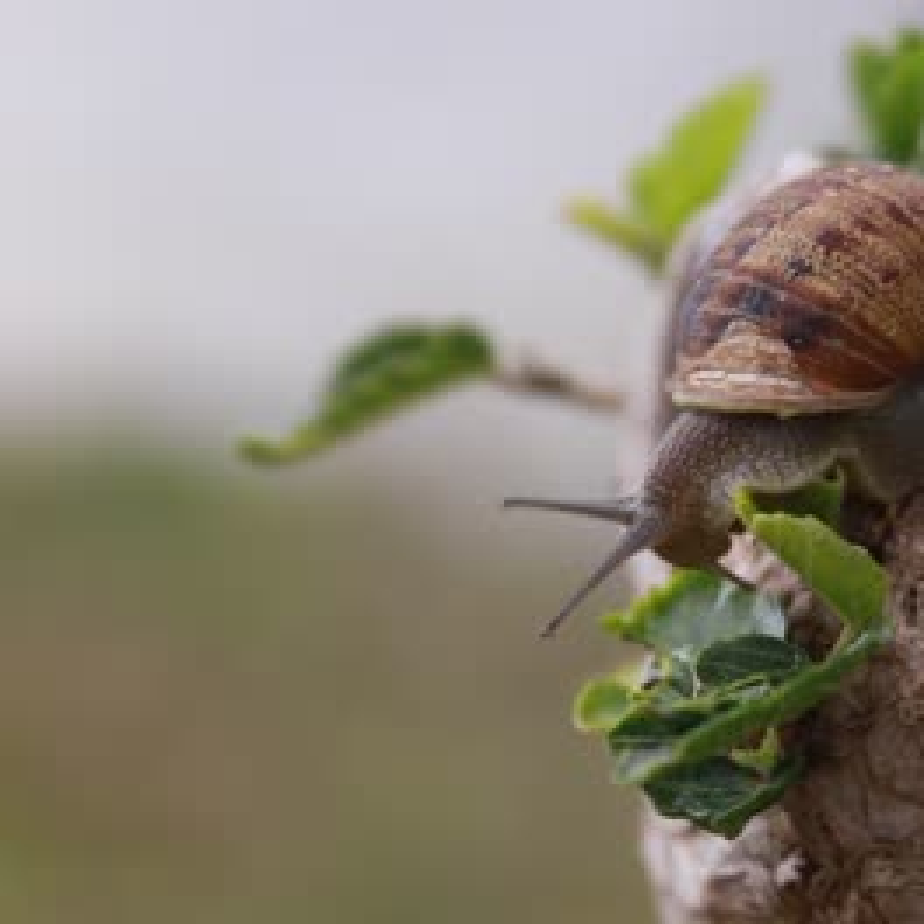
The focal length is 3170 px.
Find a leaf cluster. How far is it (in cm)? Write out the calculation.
Position in the image: (733, 670)
Endpoints: (645, 792), (838, 484)
Size in the image = √((838 − 645)² + (792 − 484)²) = 363 px
Physical size ≈ 3.1 cm
Depth = focal length × physical size / size in the image = 3170 × 3.1 / 363 = 27.1 cm
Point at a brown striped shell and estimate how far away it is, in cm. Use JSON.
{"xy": [824, 295], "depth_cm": 29.3}
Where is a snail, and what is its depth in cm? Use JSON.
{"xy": [810, 362], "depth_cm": 29.5}
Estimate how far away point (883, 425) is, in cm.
29.1
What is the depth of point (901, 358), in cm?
29.8
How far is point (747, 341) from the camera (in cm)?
29.6
